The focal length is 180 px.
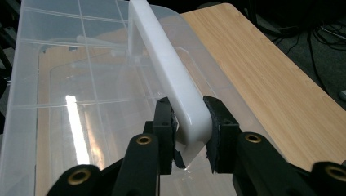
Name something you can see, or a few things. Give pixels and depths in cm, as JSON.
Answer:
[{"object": "white carry handle", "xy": [171, 77], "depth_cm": 10.2}]

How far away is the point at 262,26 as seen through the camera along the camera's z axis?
150.3 centimetres

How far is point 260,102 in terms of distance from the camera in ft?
1.233

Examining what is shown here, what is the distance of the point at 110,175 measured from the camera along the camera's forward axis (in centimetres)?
6.2

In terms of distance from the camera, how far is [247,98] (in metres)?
0.383

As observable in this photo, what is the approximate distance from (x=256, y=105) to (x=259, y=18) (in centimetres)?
150.5

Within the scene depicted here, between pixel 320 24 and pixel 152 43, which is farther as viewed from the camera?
pixel 320 24

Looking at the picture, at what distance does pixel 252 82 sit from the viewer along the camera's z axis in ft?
1.334

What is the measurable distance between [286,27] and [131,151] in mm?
1744

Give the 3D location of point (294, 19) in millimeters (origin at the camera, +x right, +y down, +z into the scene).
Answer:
(926, -600, 1341)

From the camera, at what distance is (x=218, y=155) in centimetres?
7.6

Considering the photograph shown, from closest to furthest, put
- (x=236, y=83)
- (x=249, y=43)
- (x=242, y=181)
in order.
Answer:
(x=242, y=181) → (x=236, y=83) → (x=249, y=43)

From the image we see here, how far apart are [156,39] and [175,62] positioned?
3.5 centimetres

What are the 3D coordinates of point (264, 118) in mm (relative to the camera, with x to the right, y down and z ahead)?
(183, 40, 355)

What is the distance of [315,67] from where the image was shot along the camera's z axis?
1.280 m

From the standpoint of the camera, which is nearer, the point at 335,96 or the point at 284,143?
the point at 284,143

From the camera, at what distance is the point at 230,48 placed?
470 mm

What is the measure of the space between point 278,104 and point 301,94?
0.204 feet
